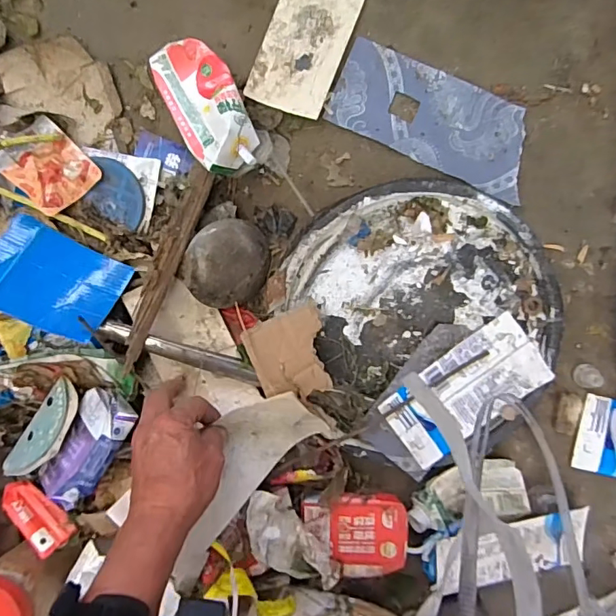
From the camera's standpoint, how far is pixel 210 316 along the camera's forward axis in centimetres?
52.1

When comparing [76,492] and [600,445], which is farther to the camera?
[600,445]

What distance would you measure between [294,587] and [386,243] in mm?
380

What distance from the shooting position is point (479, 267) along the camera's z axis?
530mm

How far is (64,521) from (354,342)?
13.16 inches

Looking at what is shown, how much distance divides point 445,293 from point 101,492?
0.403 m

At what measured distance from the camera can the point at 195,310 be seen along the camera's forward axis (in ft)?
1.685

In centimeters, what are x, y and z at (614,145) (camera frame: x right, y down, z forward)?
(32.0, -17.3, 52.9)

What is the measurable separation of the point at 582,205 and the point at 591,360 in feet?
0.555

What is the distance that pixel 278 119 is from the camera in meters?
0.511

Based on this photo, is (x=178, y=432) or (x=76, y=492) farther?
(x=76, y=492)

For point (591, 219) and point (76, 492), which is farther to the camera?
point (591, 219)

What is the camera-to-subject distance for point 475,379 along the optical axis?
53.6cm

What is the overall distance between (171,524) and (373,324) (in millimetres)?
277

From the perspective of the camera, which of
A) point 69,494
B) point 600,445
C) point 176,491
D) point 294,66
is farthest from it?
point 600,445

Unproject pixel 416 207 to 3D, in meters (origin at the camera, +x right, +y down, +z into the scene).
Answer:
(0.111, -0.106, 0.515)

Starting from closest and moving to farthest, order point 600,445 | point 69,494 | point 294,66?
point 69,494
point 294,66
point 600,445

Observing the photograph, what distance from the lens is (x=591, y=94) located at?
0.522m

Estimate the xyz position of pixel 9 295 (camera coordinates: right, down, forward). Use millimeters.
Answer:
(-274, -12, 444)

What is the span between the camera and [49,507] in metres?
0.480

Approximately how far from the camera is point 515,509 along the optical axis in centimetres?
54.9

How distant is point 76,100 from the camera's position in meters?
0.505

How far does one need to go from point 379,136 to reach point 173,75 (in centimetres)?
21.9
